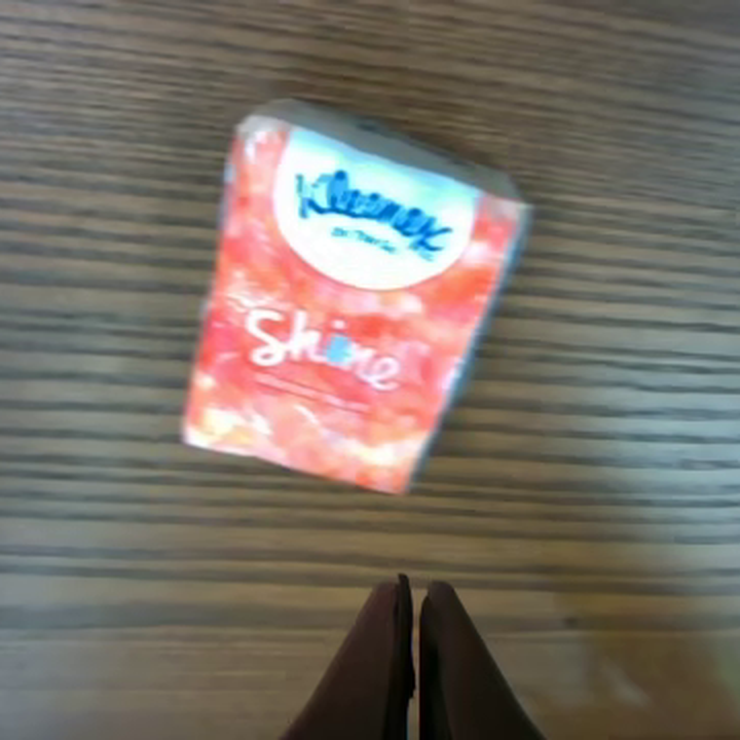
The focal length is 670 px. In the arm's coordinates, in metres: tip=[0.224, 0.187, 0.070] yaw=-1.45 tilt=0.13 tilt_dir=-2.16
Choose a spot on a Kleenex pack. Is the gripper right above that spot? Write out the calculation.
Kleenex pack: pixel (352, 309)
Going straight down, the gripper lands at: (390, 403)
Gap right in the image: about -0.007 m
Gap up in the image: about 0.022 m
Image right, in the arm's axes = (cos(yaw), sin(yaw)) = (cos(-1.45), sin(-1.45)) = (0.121, -0.993)
Image up, in the arm's axes = (-sin(yaw), cos(yaw)) = (0.993, 0.121)
Move = gap right * image right + gap up * image up = -0.007 * (0.121, -0.993) + 0.022 * (0.993, 0.121) = (0.021, 0.010) m
Target = tip + move = (0.224, 0.187) + (0.021, 0.010) = (0.245, 0.197) m
Distance to move = sqrt(0.021^2 + 0.010^2) = 0.023 m
Lined up (within 0.02 m)? 0.023 >= 0.02, so no
